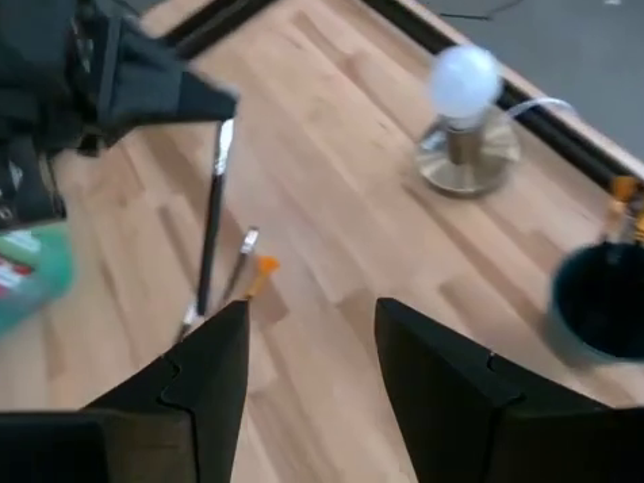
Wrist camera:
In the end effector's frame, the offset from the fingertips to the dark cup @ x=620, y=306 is 23.3 cm right, 9.8 cm down and 17.7 cm forward.
